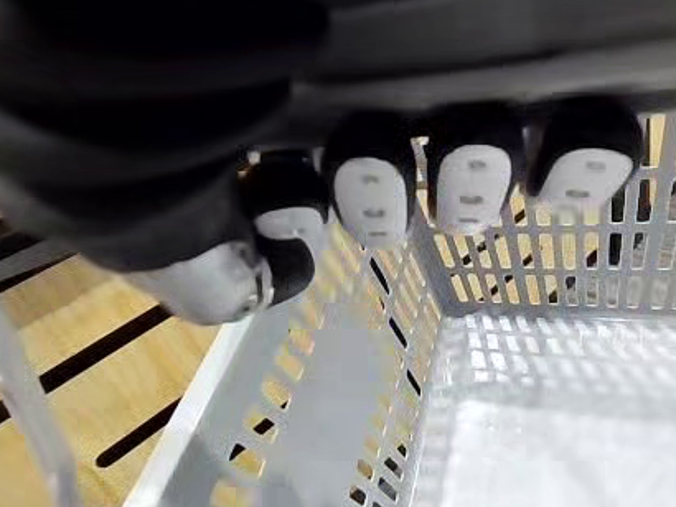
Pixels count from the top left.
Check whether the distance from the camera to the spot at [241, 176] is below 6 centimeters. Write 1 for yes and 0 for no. 0
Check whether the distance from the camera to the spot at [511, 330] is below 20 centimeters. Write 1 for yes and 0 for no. 0
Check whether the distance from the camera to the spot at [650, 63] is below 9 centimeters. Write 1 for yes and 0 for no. 1
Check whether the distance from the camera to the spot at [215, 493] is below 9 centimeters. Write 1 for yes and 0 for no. 0
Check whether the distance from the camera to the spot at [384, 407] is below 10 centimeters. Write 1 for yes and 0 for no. 0
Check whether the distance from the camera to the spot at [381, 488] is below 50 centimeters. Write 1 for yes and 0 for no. 1
